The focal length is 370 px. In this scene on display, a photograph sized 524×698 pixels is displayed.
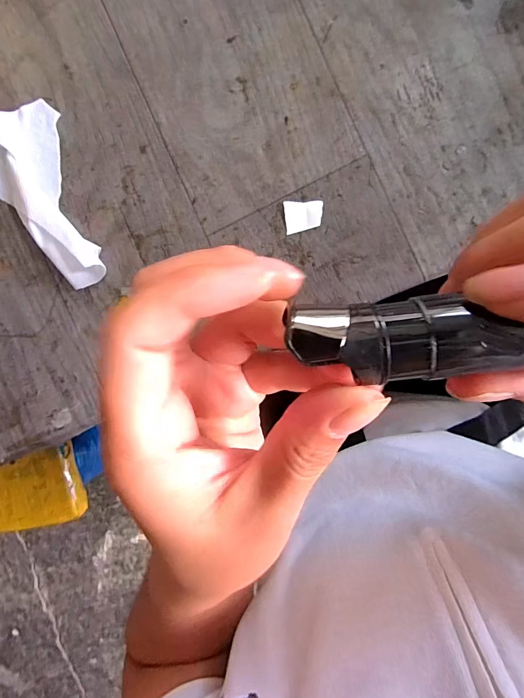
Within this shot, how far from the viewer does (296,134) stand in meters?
0.249

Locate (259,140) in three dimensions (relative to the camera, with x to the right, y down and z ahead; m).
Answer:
(-0.002, -0.151, 0.252)

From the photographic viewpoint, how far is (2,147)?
0.264 metres

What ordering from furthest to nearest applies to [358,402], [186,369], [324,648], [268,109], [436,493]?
[436,493], [268,109], [324,648], [186,369], [358,402]

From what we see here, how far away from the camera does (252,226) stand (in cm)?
26.2

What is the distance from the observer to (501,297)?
8.8 centimetres

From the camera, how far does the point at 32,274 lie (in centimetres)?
28.7

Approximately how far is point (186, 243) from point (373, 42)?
18.7 centimetres

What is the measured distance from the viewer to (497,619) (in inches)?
7.81

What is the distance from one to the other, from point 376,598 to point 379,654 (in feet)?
0.087

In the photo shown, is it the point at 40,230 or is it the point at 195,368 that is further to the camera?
the point at 40,230

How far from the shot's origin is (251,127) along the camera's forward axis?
0.825 ft

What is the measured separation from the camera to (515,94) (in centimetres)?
23.0

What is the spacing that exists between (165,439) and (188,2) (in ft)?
1.002

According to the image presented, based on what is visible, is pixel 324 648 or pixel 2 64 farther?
pixel 2 64

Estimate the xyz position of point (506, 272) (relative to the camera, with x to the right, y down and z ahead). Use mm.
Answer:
(58, -19, 89)

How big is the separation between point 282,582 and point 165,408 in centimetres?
21.7

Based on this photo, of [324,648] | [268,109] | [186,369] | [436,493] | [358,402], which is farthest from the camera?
[436,493]

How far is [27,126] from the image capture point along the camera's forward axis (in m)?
0.266

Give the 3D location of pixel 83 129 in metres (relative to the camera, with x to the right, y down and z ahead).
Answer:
(-0.136, -0.168, 0.263)

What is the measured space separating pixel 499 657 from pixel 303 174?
11.15 inches

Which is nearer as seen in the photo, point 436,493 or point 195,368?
point 195,368

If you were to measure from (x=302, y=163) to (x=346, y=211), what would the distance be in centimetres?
4.7
